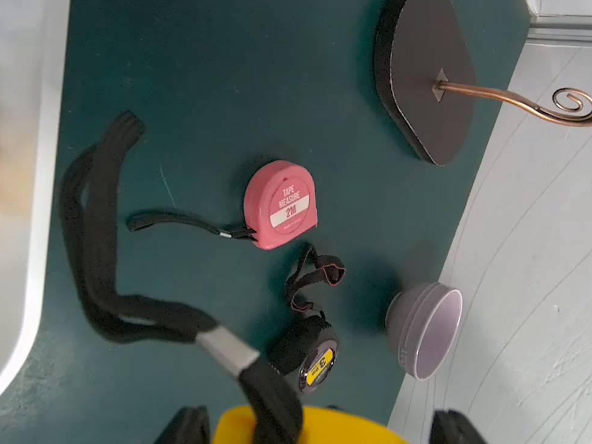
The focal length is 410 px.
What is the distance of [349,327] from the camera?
0.45 metres

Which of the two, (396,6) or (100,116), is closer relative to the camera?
(100,116)

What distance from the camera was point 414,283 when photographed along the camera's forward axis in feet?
1.78

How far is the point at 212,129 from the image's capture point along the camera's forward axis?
25.9 cm

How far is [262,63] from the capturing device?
269 mm

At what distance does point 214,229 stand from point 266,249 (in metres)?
0.06

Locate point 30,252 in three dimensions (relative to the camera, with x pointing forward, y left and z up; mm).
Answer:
(154, 95, -10)

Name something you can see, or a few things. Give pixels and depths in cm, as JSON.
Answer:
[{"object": "black tape measure", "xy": [310, 355], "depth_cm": 35.8}, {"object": "pink tape measure", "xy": [280, 206], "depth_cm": 29.3}]

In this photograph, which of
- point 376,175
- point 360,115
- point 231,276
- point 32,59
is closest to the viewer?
point 32,59

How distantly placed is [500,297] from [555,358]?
0.333ft

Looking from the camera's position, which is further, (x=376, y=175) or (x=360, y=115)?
(x=376, y=175)

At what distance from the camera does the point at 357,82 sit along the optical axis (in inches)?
13.38

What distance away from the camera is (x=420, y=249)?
52.0 centimetres

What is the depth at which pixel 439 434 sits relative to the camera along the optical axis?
0.280ft

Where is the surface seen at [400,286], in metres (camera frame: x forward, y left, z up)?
(0.512, -0.135, -0.075)

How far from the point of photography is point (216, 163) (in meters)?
0.27

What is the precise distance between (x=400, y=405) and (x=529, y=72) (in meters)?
0.53

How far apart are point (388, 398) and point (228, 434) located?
56.8 centimetres
